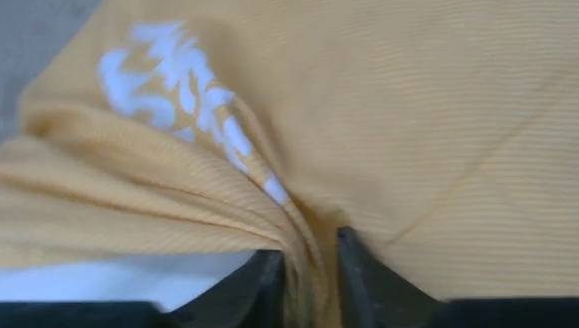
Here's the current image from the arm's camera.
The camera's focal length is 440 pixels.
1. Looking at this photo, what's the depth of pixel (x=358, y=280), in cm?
about 9.7 cm
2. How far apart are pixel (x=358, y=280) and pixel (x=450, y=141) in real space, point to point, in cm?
about 8.7 cm
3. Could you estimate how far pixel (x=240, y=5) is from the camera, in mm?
about 210 mm
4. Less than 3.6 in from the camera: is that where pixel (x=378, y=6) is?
no
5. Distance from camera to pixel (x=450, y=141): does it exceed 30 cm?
no
